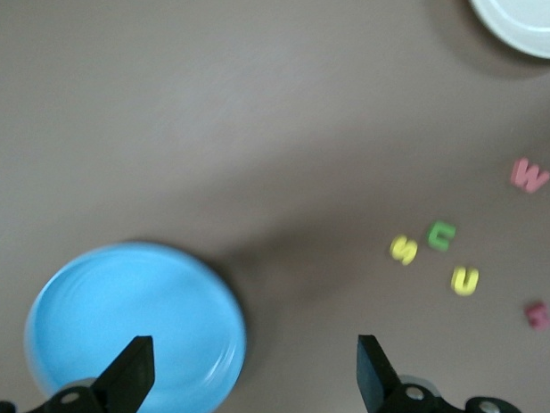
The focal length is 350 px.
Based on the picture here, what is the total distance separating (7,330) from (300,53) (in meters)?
0.385

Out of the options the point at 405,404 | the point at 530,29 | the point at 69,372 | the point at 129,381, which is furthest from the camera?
the point at 69,372

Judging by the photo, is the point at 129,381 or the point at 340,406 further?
the point at 340,406

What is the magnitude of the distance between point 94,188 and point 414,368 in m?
0.377

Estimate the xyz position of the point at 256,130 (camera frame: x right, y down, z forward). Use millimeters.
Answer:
(-17, -68, 313)

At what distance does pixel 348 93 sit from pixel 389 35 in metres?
0.060

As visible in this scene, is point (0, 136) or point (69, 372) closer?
point (0, 136)

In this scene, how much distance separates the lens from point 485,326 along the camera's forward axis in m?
0.368

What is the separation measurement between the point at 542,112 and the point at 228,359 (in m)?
0.384

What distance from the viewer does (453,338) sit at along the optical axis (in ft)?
1.210

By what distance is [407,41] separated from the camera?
12.00 inches

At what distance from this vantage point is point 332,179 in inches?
12.84

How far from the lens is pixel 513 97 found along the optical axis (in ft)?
1.050

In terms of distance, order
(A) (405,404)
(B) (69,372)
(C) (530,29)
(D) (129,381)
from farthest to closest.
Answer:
(B) (69,372)
(C) (530,29)
(D) (129,381)
(A) (405,404)

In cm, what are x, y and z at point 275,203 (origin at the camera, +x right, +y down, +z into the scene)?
(0.0, -0.2, 32.7)

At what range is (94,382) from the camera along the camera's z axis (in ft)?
0.375

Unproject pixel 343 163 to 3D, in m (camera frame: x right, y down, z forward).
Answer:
(0.064, -0.040, 0.324)

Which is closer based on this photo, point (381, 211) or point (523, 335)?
point (381, 211)

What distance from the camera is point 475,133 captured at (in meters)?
0.325

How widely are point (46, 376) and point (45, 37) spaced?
0.303m

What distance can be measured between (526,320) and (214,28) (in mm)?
433

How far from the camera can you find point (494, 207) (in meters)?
0.341

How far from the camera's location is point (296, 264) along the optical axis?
0.341 metres
